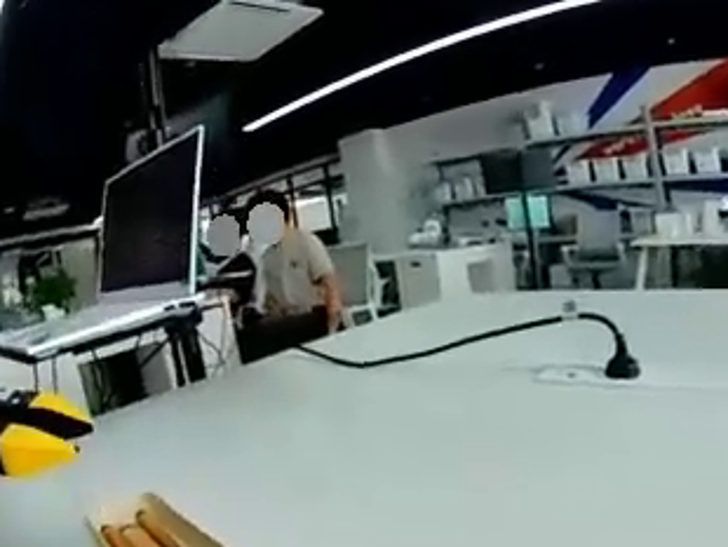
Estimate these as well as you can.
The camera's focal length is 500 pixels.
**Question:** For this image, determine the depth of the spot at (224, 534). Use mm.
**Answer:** 264 millimeters

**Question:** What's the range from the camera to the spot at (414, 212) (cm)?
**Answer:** 570.2 centimeters

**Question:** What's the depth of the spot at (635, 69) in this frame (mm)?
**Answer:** 4159 millimeters

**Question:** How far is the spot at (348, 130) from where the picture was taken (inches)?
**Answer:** 231.1 inches

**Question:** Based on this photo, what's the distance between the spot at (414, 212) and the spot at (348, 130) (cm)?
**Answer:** 129.7 centimeters

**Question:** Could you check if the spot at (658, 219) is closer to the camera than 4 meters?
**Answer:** yes

